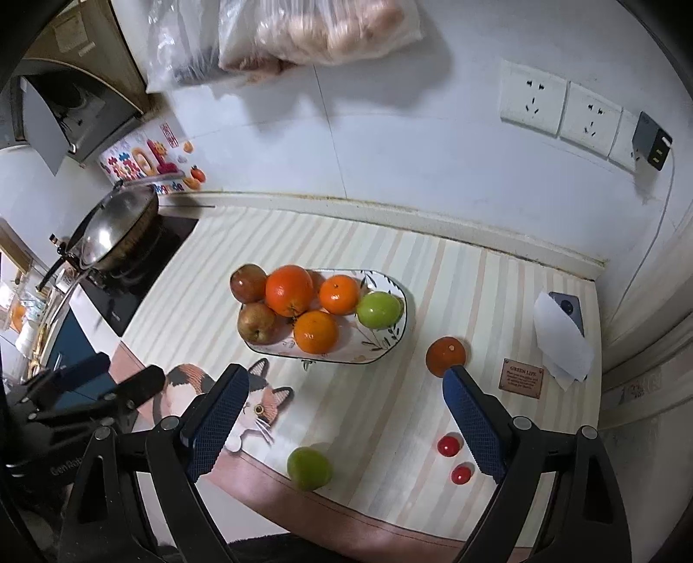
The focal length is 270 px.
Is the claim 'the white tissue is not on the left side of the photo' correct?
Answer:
yes
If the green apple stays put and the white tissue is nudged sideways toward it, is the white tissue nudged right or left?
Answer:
left
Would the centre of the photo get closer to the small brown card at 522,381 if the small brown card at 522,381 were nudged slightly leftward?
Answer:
yes
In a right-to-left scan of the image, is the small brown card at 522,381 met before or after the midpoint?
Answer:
before
